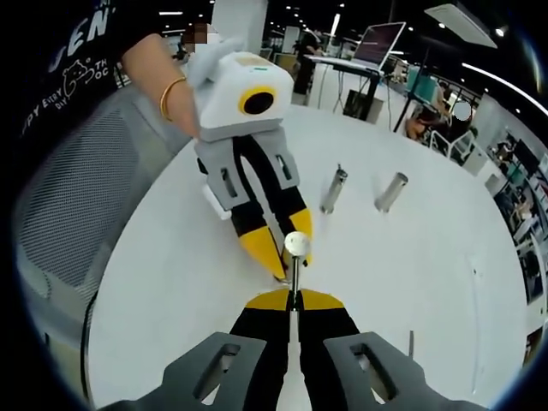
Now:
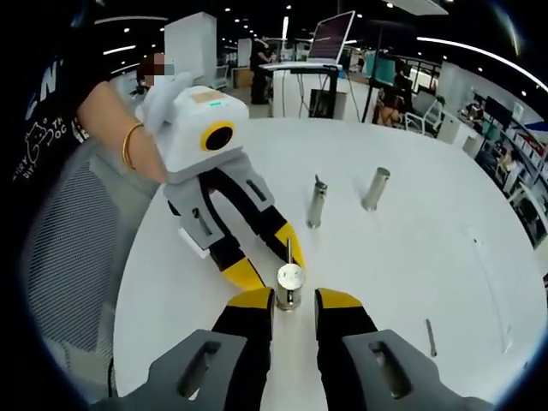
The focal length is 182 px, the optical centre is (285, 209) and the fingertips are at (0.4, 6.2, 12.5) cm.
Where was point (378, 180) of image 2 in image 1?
[396, 184]
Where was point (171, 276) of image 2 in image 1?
[182, 230]
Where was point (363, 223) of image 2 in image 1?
[372, 221]
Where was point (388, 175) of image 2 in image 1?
[406, 181]
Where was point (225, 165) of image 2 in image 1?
[259, 135]
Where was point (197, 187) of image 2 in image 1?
[229, 148]
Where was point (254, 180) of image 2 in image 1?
[284, 156]
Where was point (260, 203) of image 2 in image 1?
[284, 181]
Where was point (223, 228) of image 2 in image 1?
[250, 192]
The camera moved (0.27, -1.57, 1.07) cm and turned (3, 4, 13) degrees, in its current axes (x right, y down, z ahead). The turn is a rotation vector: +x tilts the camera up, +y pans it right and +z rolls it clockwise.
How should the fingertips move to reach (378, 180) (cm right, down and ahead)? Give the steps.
Match in image 1: (396, 184)
Lens distortion: too large to triangulate
Depth: about 21.2 cm
Right of the camera: about 12.1 cm
Down from the camera: about -3.8 cm
Offset = (right, down, depth) - fingertips = (12.1, -3.8, 21.2) - (0.4, 6.2, 12.5) = (11.7, -10.0, 8.7) cm
Between the fingers? no
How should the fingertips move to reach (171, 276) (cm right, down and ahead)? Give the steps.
Match in image 1: (182, 230)
Lens distortion: too large to triangulate
Depth: about 16.9 cm
Right of the camera: about -13.1 cm
Down from the camera: about 7.7 cm
Offset = (right, down, depth) - fingertips = (-13.1, 7.7, 16.9) - (0.4, 6.2, 12.5) = (-13.5, 1.5, 4.4) cm
Between the fingers? no
